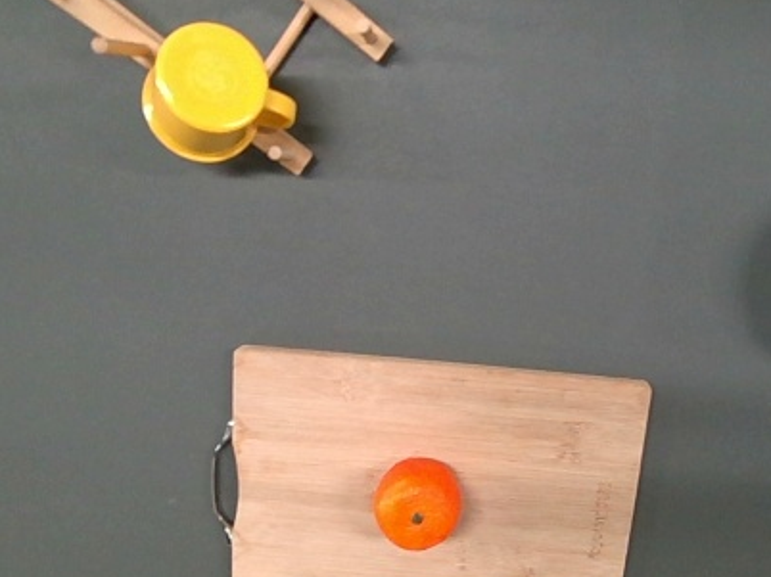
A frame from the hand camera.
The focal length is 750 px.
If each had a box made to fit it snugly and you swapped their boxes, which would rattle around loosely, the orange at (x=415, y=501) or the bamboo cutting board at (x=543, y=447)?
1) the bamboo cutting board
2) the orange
2)
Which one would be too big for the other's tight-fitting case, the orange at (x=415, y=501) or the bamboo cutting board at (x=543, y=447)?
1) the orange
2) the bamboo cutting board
2)
